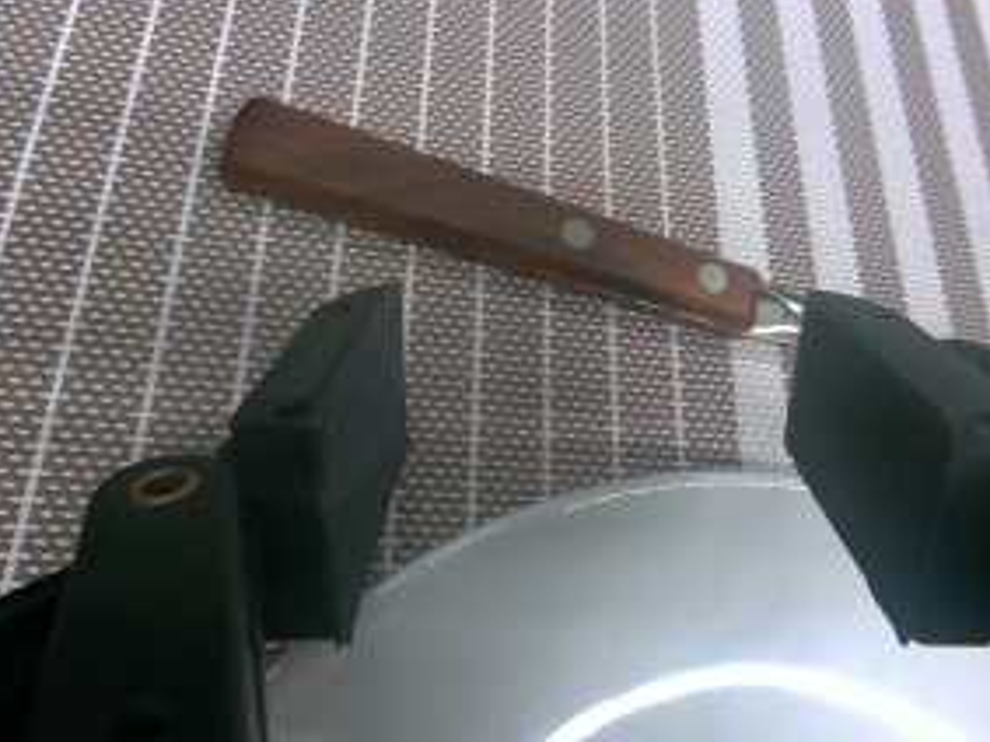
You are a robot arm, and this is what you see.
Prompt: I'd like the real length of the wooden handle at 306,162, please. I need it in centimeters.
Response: That's around 9.7 cm.

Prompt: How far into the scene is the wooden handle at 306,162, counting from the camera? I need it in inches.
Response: About 5.0 in.

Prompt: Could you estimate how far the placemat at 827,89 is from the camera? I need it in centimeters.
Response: Maybe 18.3 cm.

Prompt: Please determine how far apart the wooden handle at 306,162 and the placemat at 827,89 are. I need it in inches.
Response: ~5.0 in

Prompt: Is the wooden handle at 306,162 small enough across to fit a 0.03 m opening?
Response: Yes.

